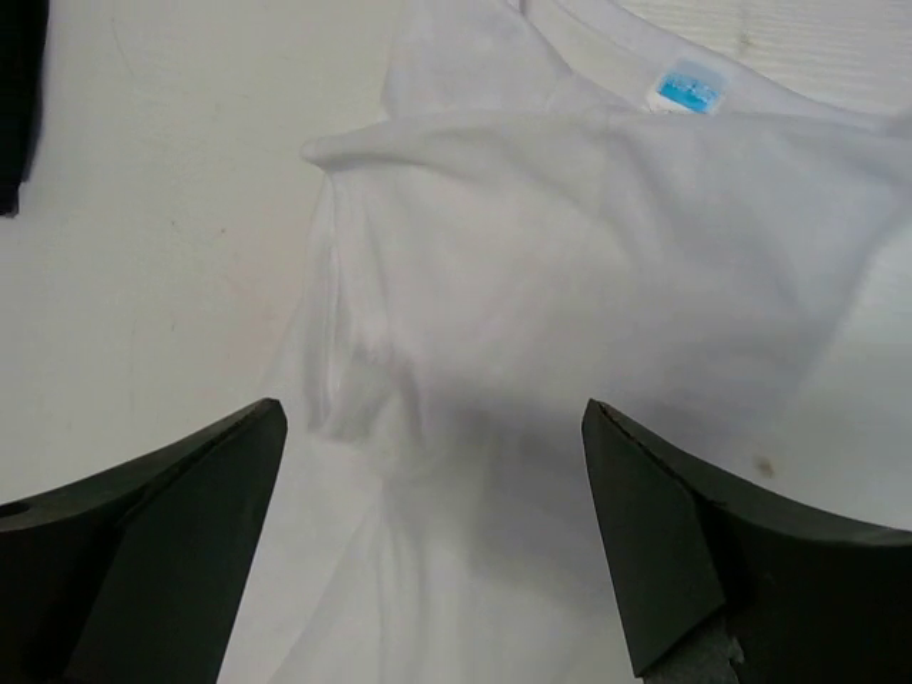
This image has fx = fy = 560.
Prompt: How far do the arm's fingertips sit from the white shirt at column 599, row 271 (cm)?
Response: Around 11.5 cm to the white shirt at column 599, row 271.

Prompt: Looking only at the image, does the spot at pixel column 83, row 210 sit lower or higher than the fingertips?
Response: The spot at pixel column 83, row 210 is higher in the image.

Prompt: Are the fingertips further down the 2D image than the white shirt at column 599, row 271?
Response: Yes.

